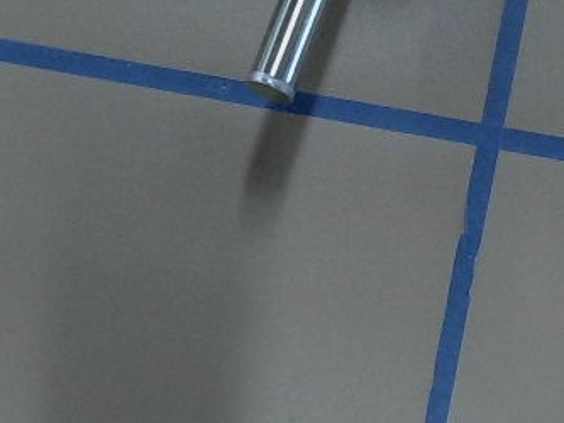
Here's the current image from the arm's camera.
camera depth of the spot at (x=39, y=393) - 34.8 centimetres.
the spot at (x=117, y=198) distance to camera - 35.0 centimetres.
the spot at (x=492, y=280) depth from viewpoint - 34.0 centimetres.
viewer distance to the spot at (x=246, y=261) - 34.6 centimetres.
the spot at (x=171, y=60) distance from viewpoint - 35.1 centimetres.
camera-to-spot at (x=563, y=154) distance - 34.1 centimetres.
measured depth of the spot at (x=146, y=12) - 35.3 centimetres.
